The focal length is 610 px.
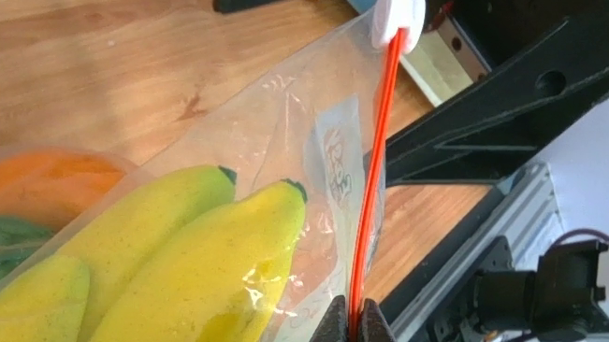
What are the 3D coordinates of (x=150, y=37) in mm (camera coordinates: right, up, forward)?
(-89, 77, 373)

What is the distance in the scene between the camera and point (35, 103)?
0.315m

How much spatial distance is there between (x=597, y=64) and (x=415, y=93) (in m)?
0.406

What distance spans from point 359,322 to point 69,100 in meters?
0.251

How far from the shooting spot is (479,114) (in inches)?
8.00

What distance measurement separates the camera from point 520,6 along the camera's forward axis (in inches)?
8.96

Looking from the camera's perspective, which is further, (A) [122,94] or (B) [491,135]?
(A) [122,94]

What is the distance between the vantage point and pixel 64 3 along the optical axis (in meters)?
0.336

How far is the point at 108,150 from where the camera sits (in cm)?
34.1

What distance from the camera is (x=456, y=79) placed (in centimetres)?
55.9

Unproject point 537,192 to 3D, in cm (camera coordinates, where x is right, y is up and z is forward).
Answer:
(32.3, -3.0, 81.7)

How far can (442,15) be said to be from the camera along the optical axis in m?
0.253

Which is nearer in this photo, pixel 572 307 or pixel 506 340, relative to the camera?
pixel 572 307

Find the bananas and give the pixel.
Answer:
[157, 301]

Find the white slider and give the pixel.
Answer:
(398, 17)

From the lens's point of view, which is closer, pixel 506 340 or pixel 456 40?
pixel 456 40

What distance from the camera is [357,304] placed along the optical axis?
135mm

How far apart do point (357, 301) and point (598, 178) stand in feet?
2.616

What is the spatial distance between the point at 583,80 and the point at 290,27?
307mm
